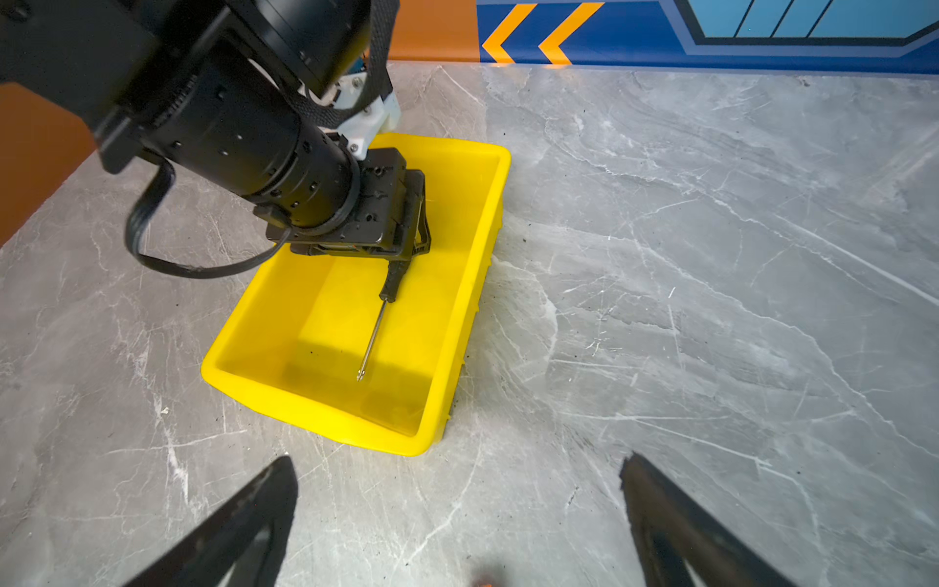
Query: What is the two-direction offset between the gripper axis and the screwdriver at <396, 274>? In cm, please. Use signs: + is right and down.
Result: [-6.5, 4.2]
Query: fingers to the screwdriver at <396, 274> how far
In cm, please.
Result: 24.1
